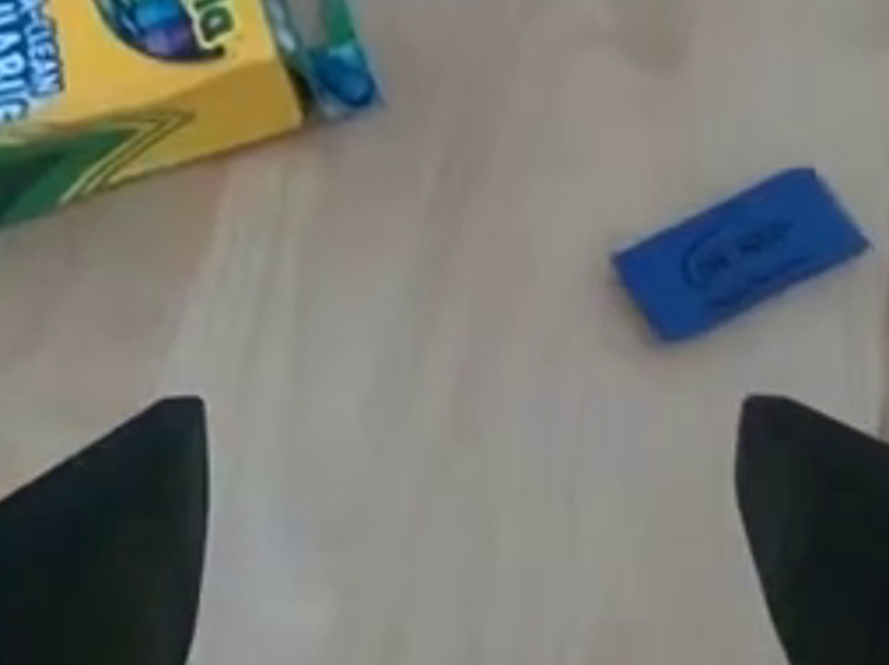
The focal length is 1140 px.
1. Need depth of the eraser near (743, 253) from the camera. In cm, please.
Around 22.7 cm.
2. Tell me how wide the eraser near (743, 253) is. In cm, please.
Around 2.2 cm.
